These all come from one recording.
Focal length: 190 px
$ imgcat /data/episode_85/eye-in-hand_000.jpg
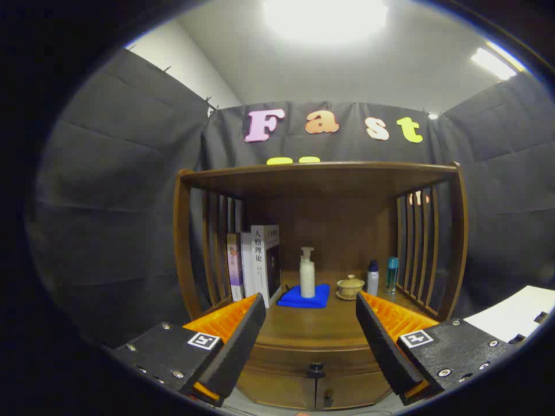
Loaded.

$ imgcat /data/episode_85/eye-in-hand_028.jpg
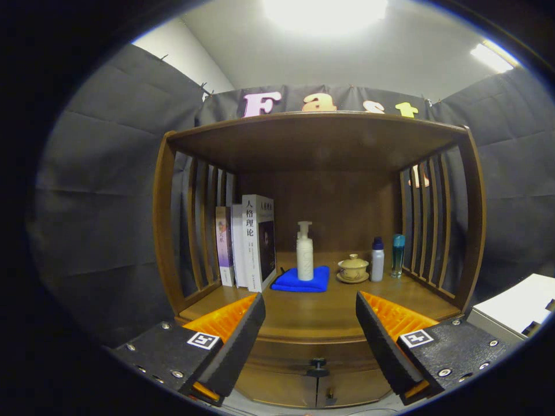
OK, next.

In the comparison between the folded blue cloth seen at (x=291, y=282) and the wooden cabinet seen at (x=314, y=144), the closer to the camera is the wooden cabinet.
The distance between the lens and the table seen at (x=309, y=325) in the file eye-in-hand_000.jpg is 14 inches.
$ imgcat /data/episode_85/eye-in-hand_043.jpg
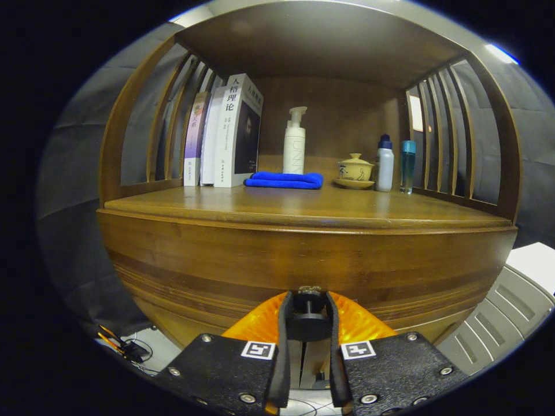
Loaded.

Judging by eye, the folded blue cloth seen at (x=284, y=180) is 13 inches from the camera.
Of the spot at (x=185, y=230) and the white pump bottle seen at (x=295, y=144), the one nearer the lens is the spot at (x=185, y=230).
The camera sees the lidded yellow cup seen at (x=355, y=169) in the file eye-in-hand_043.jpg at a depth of 13 inches.
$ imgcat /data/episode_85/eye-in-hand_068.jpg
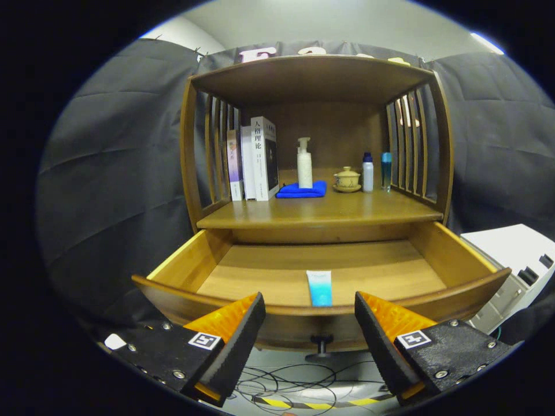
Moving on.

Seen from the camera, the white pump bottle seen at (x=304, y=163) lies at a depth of 22 inches.
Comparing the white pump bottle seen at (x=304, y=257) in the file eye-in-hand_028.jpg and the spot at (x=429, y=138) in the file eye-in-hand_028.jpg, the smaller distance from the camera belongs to the spot at (x=429, y=138) in the file eye-in-hand_028.jpg.
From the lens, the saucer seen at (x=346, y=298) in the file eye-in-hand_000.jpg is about 18 inches away.
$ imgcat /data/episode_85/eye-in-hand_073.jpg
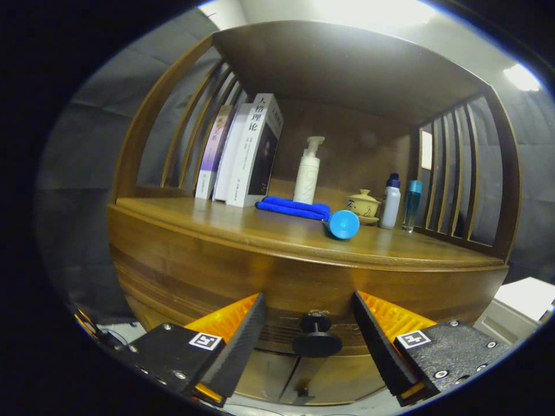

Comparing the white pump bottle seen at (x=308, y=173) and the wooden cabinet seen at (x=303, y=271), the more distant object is the white pump bottle.
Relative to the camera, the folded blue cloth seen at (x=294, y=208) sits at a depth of 14 inches.
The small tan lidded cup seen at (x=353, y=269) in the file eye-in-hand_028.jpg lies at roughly 17 inches from the camera.
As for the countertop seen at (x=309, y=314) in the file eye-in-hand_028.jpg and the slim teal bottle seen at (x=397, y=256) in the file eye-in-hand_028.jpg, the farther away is the slim teal bottle.
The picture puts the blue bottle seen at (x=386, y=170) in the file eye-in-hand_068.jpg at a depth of 21 inches.
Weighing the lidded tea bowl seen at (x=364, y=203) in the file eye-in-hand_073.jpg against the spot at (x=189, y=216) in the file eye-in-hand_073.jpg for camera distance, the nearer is the spot at (x=189, y=216) in the file eye-in-hand_073.jpg.
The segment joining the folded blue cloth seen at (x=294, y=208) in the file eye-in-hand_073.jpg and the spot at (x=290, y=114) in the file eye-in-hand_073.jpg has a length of 13 inches.
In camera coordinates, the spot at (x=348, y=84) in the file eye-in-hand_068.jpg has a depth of 15 inches.
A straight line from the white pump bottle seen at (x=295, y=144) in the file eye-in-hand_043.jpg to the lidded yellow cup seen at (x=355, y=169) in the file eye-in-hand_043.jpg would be 5 inches long.
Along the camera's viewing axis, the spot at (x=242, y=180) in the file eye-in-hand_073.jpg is 13 inches out.
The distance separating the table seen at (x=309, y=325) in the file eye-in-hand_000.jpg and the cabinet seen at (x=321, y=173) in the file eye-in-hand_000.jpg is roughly 15 inches.
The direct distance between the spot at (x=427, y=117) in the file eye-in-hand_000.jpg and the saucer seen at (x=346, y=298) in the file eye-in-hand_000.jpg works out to 66 inches.
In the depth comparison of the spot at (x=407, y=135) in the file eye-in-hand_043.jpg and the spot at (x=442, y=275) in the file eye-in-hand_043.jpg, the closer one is the spot at (x=442, y=275) in the file eye-in-hand_043.jpg.
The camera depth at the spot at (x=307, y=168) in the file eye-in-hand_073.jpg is 15 inches.
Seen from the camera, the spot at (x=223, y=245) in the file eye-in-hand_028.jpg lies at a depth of 18 inches.
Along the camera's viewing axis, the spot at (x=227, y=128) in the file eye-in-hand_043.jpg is 12 inches out.
